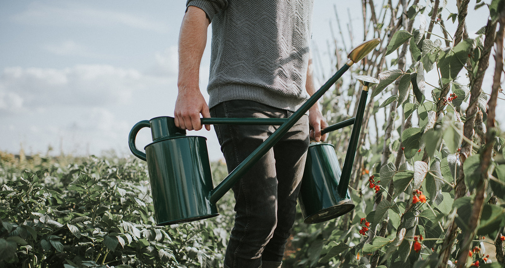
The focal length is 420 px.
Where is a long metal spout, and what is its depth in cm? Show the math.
Pixel: (289, 123)
Edge pixels: (210, 201), (377, 39)
Size in the image = √((377 - 210)² + (201 - 39)²) = 233 px
Physical size ≈ 72.1 cm
Depth = focal length × physical size / size in the image = 420 × 72.1 / 233 = 130.0 cm
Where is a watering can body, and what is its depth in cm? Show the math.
Pixel: (177, 173)
Edge pixels: (158, 117), (192, 220)
Size in the image = √((192 - 158)² + (220 - 117)²) = 108 px
Physical size ≈ 35.9 cm
Depth = focal length × physical size / size in the image = 420 × 35.9 / 108 = 139.6 cm
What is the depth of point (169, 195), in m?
1.372
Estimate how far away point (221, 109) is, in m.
1.494
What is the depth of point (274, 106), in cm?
153.1
